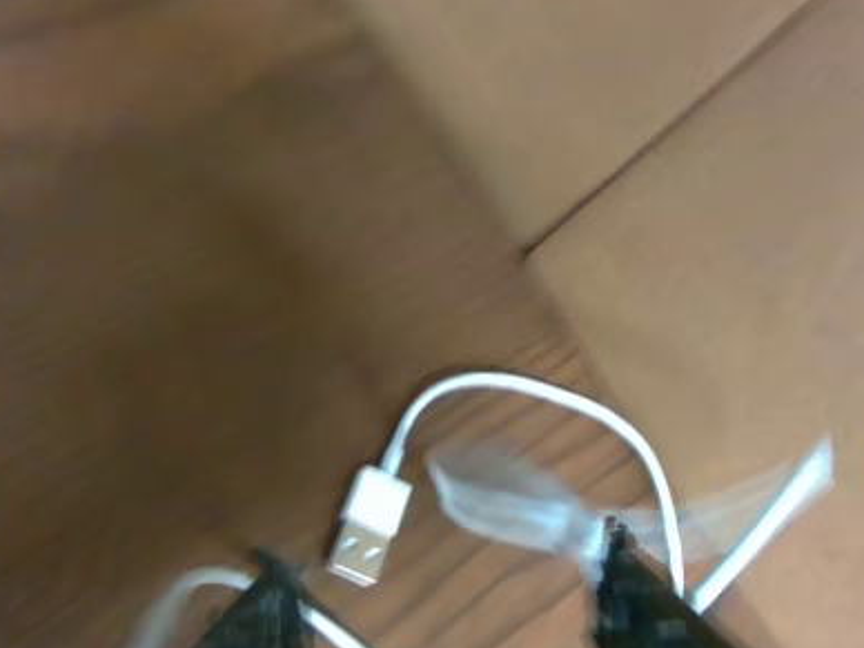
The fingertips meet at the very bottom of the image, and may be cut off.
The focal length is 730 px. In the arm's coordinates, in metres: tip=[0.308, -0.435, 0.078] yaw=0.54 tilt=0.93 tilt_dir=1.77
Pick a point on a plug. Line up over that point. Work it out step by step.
Plug: at (379, 493)
Where the gripper would land: (286, 644)
Error right in the image ≈ 0.019 m
Error up in the image ≈ 0.035 m
Image right, in the arm's axes = (cos(yaw), sin(yaw)) = (cos(0.54), sin(0.54)) = (0.858, 0.514)
Image up, in the arm's axes = (-sin(yaw), cos(yaw)) = (-0.514, 0.858)
Move = error right * image right + error up * image up = 0.019 * (0.858, 0.514) + 0.035 * (-0.514, 0.858) = (-0.002, 0.040) m
Goal = tip + move = (0.308, -0.435) + (-0.002, 0.040) = (0.306, -0.395) m
Length of the move = sqrt((-0.002)^2 + 0.040^2) = 0.040 m
Lined up to begin with (within 0.02 m)? 0.040 >= 0.02, so no
